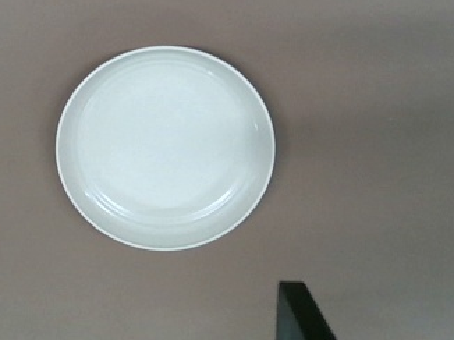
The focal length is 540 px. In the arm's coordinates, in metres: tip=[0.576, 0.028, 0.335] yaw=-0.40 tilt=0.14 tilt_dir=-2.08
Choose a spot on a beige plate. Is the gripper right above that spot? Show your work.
Beige plate: at (81, 179)
Going straight down, the gripper lands at: (148, 71)
Offset right in the image: about -0.065 m
Offset up in the image: about -0.101 m
Image right, in the arm's axes = (cos(yaw), sin(yaw)) = (cos(-0.40), sin(-0.40)) = (0.921, -0.389)
Image up, in the arm's axes = (-sin(yaw), cos(yaw)) = (0.389, 0.921)
Move = offset right * image right + offset up * image up = -0.065 * (0.921, -0.389) + (-0.101) * (0.389, 0.921) = (-0.099, -0.068) m
Goal = tip + move = (0.576, 0.028) + (-0.099, -0.068) = (0.477, -0.040) m
Distance to move = sqrt((-0.099)^2 + (-0.068)^2) = 0.120 m
Lined up (within 0.02 m)? 0.120 >= 0.02, so no
